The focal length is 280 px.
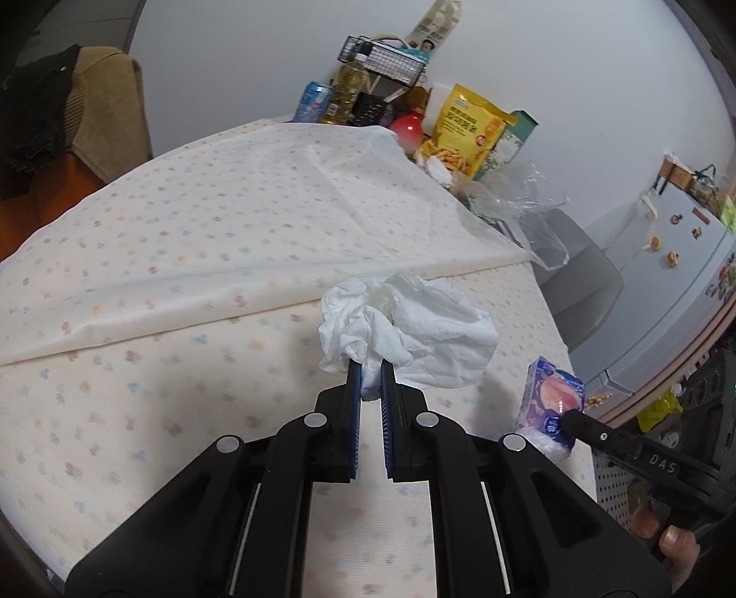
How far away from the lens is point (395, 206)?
42.8 cm

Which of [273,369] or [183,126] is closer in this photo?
[273,369]

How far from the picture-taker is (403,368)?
12.7cm

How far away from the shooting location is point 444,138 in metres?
0.696

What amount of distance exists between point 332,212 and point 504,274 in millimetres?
316

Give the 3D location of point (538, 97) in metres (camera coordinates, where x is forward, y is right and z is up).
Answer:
(0.697, 0.619, 0.715)

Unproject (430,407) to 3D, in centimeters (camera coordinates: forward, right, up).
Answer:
(20.3, 4.9, -8.7)

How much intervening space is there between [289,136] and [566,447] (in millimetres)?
579

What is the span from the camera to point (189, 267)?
18.6cm

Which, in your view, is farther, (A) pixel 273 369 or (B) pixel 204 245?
(B) pixel 204 245

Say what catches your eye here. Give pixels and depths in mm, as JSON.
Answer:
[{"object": "tissue", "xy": [410, 331], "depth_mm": 117}, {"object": "snacks", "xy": [469, 129], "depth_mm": 661}, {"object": "tablecloth", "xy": [184, 258], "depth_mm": 189}]

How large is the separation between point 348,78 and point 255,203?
0.572 m

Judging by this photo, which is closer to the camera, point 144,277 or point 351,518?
point 351,518

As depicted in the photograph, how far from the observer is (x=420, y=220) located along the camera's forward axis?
17.14 inches

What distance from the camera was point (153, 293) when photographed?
0.455ft

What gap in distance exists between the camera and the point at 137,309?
131 millimetres

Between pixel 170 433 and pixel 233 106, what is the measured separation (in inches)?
47.32

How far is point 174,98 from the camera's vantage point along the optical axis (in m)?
0.816
